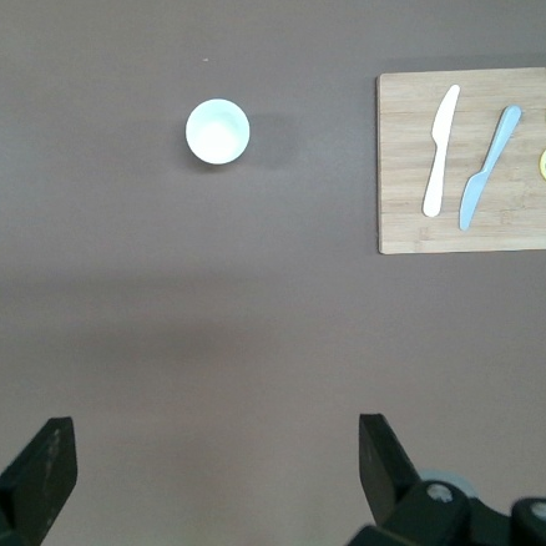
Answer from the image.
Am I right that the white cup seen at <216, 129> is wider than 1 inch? Yes
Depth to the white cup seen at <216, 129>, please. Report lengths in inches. 23.3 inches
